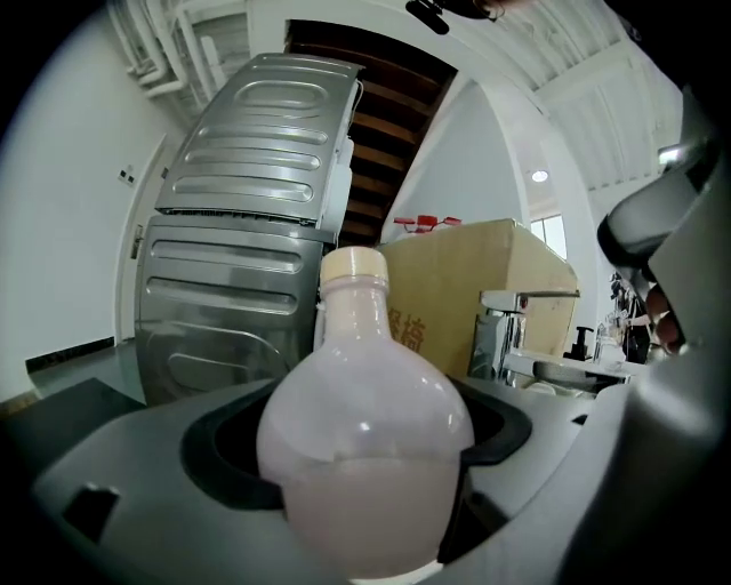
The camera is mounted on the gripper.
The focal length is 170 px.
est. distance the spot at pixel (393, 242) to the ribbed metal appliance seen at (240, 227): 39 cm
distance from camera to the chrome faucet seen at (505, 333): 13 cm
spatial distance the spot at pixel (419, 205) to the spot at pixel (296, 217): 140 cm
